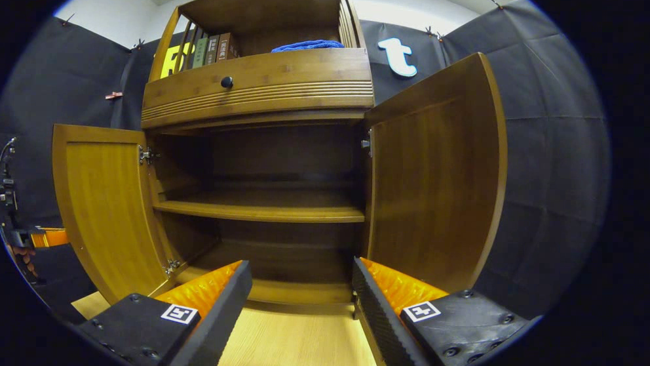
<question>Given 20 centimeters, is the shoe cabinet at x=265, y=98 nearer the camera than that? Write 1 for yes and 0 for no.</question>
<answer>0</answer>
<question>Given 30 centimeters, is the point at x=189, y=96 nearer the camera than that? Write 1 for yes and 0 for no.</question>
<answer>0</answer>
<question>Given 20 centimeters, is the point at x=458, y=127 nearer the camera than that? Write 1 for yes and 0 for no.</question>
<answer>1</answer>
<question>Given 20 centimeters, is the point at x=340, y=80 nearer the camera than that? Write 1 for yes and 0 for no.</question>
<answer>0</answer>
<question>Given 200 centimeters, is the point at x=418, y=64 nearer the camera than that? Write 1 for yes and 0 for no.</question>
<answer>1</answer>
